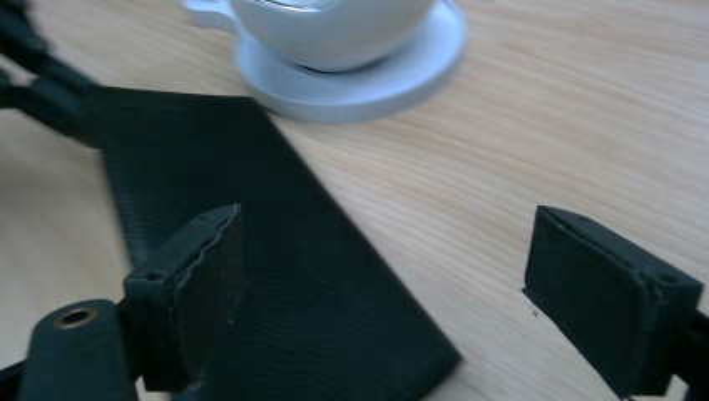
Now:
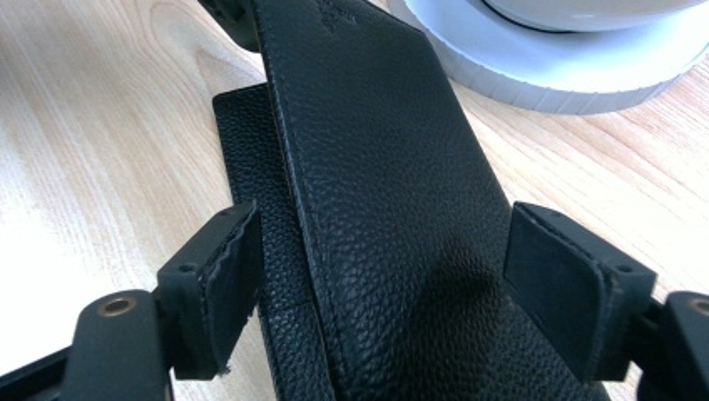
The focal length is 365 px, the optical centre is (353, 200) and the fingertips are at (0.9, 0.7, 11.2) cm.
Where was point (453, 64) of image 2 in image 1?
[288, 109]
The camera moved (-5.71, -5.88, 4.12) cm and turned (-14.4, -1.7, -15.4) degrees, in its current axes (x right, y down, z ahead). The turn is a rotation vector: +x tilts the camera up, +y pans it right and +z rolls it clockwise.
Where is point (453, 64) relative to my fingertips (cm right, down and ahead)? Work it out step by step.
Same point in image 1: (288, 109)
Lens distortion: small
Without the rotation = (288, 109) rotated by (14.4, 1.7, 15.4) degrees = (335, -10)
Disparity in x = 335 - 453 = -118 px
Pixels from centre = 335 - 353 = -18 px
Depth = (focal length * move right - pixels from centre * move ahead) / disparity = (365 * (-5.71) - (-18) * 4.12) / (-118) = (-2084.15 - (-74.16)) / (-118) = -2009.99 / (-118) = 17.0 cm
Right of the camera = (x - centre x) * depth / focal length = (453 - 353) * 17.0 / 365 = 4.7 cm
Down from the camera = (y - centre y) * depth / focal length = (64 - 200) * 17.0 / 365 = -6.3 cm
From the fingertips = (right, down, depth) - fingertips = (4.7, -6.3, 17.0) - (0.9, 0.7, 11.2) = (3.8, -7.0, 5.8) cm
If I closed now, would that point be between the fingertips? no
